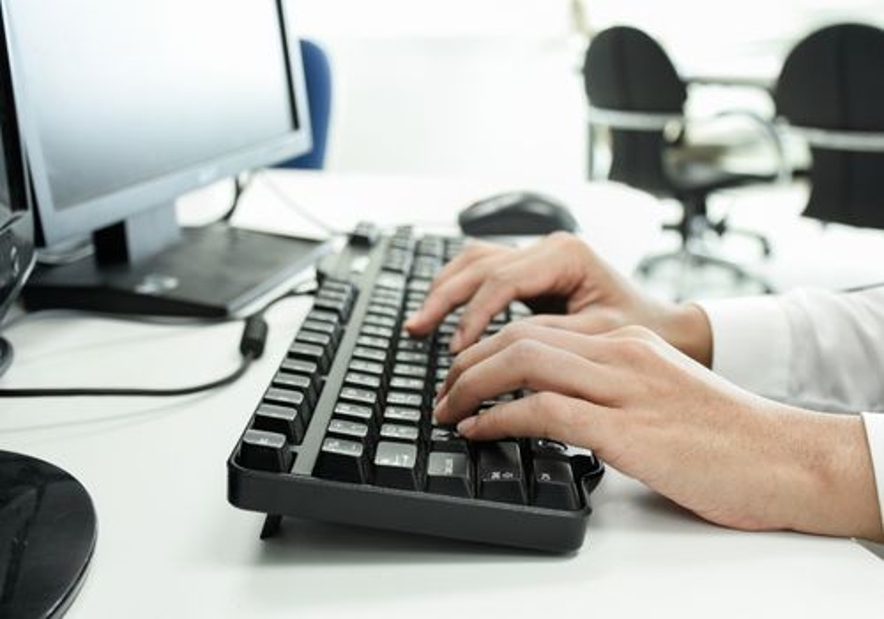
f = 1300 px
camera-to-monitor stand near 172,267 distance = 38.2 inches
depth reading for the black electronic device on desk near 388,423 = 27.9 inches
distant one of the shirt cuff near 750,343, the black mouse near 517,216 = The black mouse
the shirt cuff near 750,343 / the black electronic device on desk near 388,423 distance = 11.1 inches
